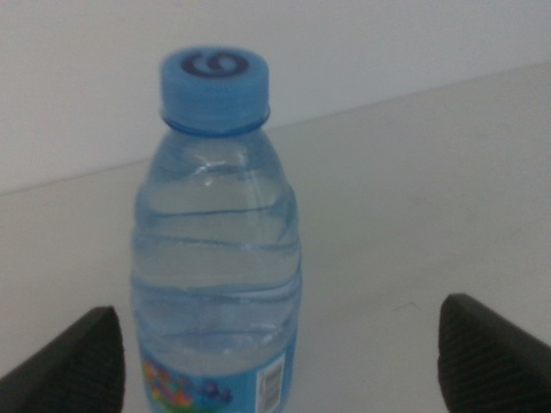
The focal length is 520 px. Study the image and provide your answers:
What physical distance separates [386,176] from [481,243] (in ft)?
0.344

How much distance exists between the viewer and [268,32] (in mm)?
422

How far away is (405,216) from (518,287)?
0.096 metres

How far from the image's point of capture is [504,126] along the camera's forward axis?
0.550 m

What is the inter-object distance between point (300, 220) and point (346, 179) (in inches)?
3.00

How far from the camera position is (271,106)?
1.509 ft

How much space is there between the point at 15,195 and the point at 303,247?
0.718 feet

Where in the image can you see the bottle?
[215, 252]

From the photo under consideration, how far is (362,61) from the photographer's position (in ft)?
1.606

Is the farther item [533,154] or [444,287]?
[533,154]

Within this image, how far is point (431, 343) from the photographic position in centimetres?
29.9

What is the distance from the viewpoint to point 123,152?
1.341 ft

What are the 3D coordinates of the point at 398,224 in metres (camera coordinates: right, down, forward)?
(0.094, 0.014, 0.397)

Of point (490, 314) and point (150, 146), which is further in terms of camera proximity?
point (150, 146)

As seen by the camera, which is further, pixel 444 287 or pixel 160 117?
pixel 160 117

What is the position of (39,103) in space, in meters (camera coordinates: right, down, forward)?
(-0.162, -0.071, 0.357)

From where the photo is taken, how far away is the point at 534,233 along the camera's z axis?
1.295 ft

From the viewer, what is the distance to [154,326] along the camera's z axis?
18.5 cm
